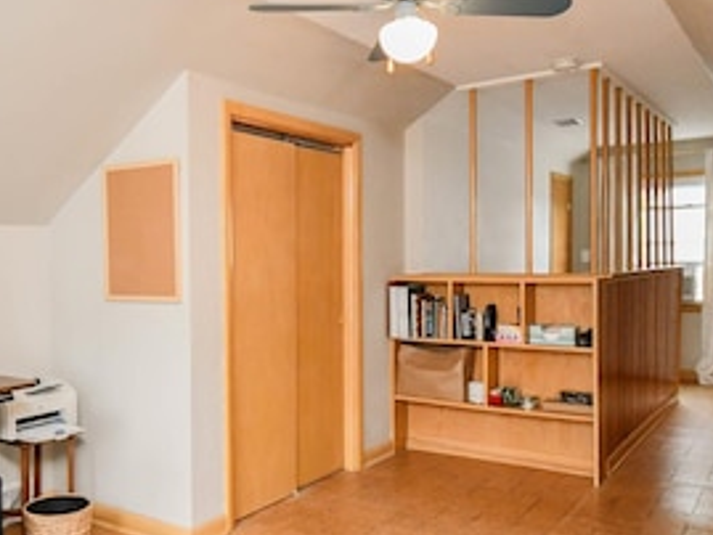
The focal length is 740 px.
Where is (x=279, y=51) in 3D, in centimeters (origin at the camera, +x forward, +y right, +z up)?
(357, -39, 104)

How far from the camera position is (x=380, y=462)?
188 inches

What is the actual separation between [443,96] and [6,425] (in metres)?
3.48

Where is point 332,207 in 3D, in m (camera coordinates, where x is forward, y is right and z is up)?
(4.47, -0.17, 0.36)

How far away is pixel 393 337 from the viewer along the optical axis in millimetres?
4938

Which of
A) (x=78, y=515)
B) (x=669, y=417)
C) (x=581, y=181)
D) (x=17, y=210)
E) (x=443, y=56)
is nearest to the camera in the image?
(x=78, y=515)

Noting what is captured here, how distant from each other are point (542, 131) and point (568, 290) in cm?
242

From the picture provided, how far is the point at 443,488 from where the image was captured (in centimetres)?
429

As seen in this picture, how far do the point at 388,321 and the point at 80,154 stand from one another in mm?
2351

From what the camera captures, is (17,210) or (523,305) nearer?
(17,210)

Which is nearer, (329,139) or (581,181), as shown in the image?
(329,139)

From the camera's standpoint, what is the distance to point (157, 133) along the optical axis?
11.0ft

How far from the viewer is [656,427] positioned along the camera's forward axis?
6.01 m

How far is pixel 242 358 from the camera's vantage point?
3.67 meters

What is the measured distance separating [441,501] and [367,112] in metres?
2.30

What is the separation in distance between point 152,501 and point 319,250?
1706 millimetres

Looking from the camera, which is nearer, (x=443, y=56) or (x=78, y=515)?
(x=78, y=515)

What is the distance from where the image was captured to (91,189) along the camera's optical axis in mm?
3555

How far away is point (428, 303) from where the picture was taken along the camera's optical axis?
4.90 m

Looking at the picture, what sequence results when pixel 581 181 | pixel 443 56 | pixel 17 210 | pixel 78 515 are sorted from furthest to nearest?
1. pixel 581 181
2. pixel 443 56
3. pixel 17 210
4. pixel 78 515

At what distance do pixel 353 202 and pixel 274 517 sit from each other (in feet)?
6.26

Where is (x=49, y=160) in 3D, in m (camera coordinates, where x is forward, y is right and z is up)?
(3.29, -1.45, 0.50)

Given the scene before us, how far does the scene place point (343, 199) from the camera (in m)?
4.56
